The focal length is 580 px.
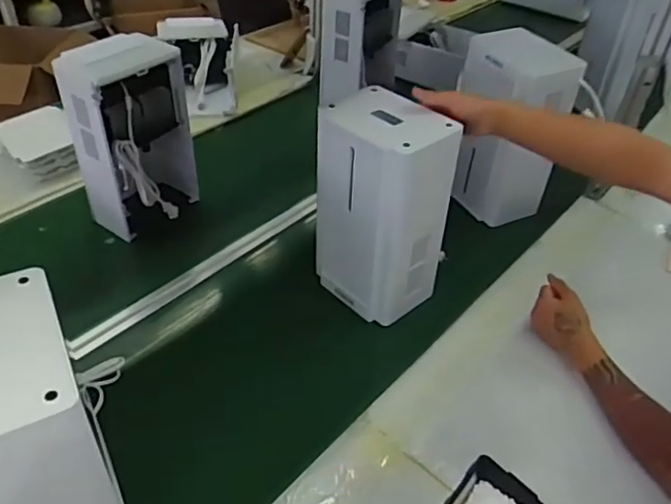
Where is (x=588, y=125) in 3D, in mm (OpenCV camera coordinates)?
(376, -189, 865)

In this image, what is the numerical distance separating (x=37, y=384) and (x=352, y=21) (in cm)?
114.4

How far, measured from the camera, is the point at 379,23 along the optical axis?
1435 mm

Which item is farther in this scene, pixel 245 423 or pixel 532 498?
pixel 245 423

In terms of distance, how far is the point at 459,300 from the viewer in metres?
1.086

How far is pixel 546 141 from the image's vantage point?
0.940 meters

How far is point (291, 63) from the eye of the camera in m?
1.789

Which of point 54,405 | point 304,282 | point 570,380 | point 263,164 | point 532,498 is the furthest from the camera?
point 263,164

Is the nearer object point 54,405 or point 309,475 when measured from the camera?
point 54,405

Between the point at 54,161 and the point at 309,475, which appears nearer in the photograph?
the point at 309,475

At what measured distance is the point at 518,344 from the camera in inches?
39.18

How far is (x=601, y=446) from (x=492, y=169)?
568 millimetres

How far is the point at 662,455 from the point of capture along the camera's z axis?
32.29 inches

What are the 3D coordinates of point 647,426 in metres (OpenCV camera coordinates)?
(0.444, 0.247, 0.837)

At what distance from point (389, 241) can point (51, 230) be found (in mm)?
730

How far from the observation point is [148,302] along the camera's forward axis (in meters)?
1.053

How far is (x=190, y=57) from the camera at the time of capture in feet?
5.213

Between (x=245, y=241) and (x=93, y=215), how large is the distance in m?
0.333

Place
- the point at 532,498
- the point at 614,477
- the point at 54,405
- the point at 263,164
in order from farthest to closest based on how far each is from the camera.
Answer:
the point at 263,164
the point at 614,477
the point at 532,498
the point at 54,405

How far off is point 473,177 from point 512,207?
0.338 feet

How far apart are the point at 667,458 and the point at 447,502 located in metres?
0.338

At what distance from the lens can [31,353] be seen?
511mm

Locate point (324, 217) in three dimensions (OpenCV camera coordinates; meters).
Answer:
(-0.018, -0.060, 0.995)
